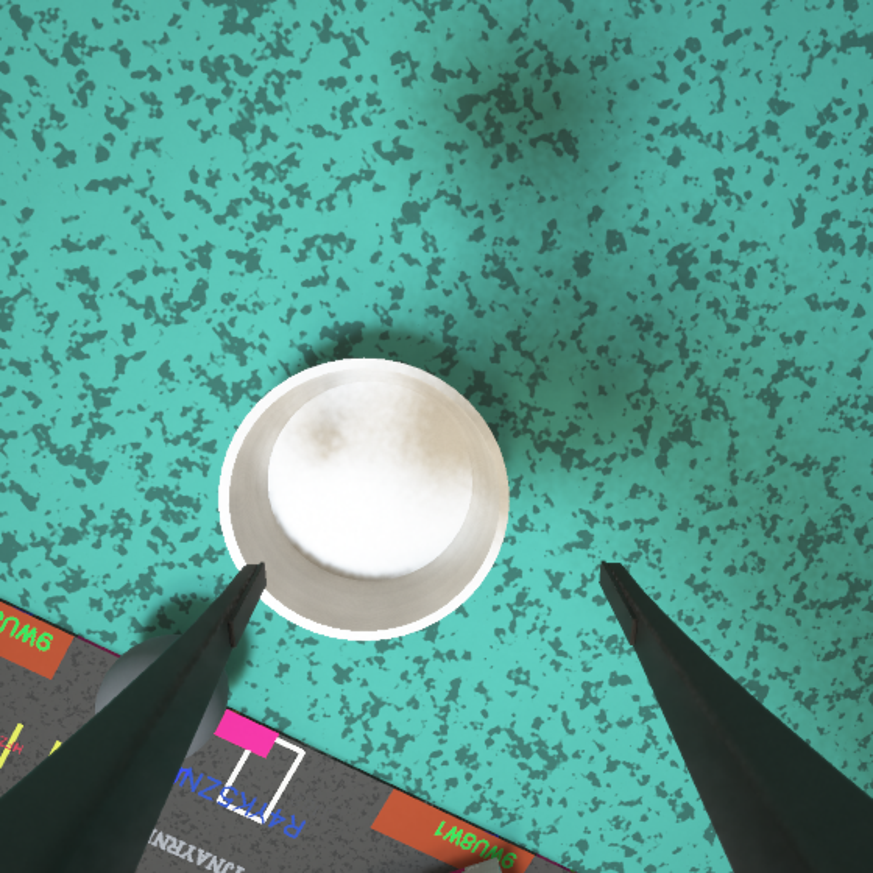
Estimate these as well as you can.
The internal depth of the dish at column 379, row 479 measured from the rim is 3 cm.
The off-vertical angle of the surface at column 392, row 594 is 15°.
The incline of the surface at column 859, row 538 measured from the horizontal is 0°.
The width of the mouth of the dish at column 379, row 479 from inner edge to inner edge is 8 cm.
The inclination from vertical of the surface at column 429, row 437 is 90°.
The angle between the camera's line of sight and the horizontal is 82°.
